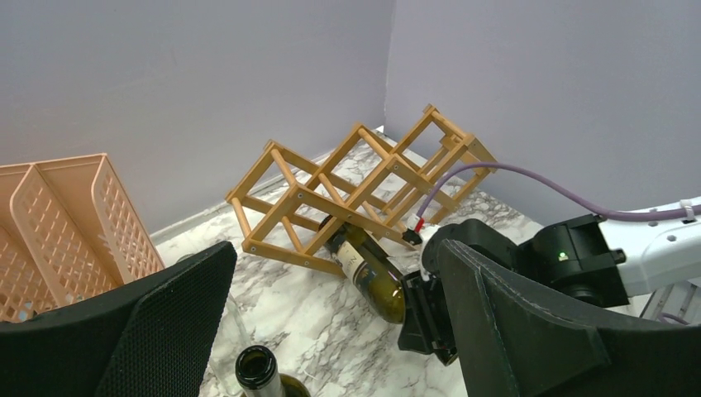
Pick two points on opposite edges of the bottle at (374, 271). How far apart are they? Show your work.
Real size ≈ 6.2 cm
Endpoints: (356, 286), (388, 260)
Size in pixels = √((388 - 356)² + (286 - 260)²) = 41 px
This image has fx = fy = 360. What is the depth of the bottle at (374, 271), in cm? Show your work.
Depth = focal length · real size / size in pixels = 360 · 6.2 / 41 = 54.4 cm
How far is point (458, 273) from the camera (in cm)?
12.6
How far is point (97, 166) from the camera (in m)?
0.468
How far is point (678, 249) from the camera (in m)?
0.280
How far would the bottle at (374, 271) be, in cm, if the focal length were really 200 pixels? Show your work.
Depth = focal length · real size / size in pixels = 200 · 6.2 / 41 = 30.2 cm
